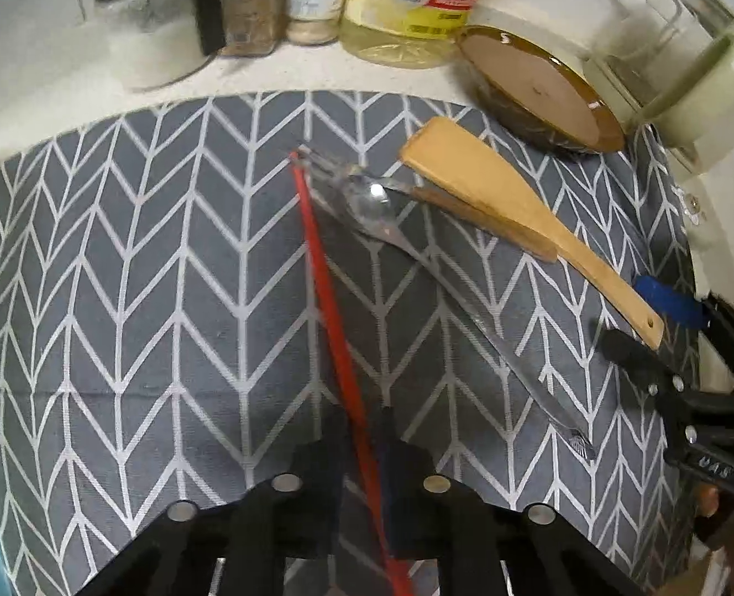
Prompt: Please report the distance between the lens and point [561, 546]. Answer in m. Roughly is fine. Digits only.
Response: 0.05

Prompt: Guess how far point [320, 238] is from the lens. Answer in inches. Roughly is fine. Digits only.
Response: 6

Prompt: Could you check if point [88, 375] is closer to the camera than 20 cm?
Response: yes

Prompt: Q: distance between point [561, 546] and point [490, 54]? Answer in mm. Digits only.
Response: 305

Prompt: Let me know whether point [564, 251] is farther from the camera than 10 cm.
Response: yes

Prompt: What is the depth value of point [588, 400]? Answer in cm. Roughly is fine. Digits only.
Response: 16

